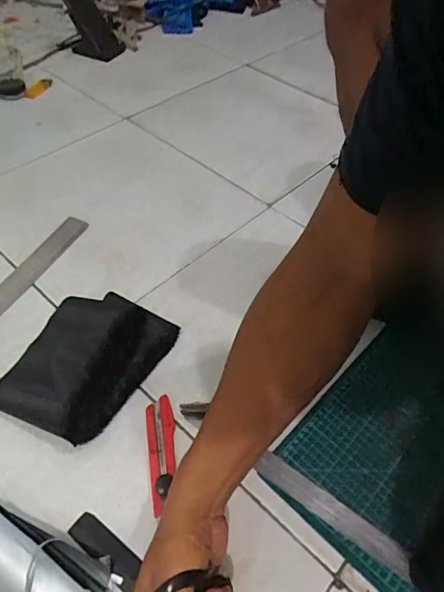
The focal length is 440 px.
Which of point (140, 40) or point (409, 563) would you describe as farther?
point (140, 40)

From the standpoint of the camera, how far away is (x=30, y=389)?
19.54 inches

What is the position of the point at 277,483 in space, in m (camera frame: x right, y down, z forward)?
(0.060, 0.206, 0.482)

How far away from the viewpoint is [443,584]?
42.9 centimetres

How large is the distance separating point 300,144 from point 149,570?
0.821 metres

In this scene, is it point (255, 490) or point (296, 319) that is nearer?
point (296, 319)

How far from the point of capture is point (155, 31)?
1.278m

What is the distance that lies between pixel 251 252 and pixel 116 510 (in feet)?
1.405

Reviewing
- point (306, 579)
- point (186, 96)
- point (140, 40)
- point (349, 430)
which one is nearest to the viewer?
point (306, 579)

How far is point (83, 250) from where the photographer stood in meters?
0.675

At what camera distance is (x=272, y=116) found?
0.977 metres

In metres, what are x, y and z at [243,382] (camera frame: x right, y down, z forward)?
(0.018, 0.072, 0.366)

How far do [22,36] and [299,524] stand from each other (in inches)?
48.78

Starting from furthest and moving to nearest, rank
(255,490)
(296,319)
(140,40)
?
(140,40), (255,490), (296,319)

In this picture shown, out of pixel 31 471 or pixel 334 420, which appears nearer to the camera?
pixel 31 471

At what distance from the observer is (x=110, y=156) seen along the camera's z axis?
97.1 cm

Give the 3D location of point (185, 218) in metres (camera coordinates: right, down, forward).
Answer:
(-0.063, -0.132, 0.745)

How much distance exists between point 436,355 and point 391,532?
21.6 cm

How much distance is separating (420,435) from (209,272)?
36.2cm

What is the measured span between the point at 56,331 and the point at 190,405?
0.629 feet

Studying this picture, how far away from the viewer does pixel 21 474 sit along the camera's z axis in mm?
463

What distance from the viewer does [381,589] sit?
425mm

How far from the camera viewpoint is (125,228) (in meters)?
0.711
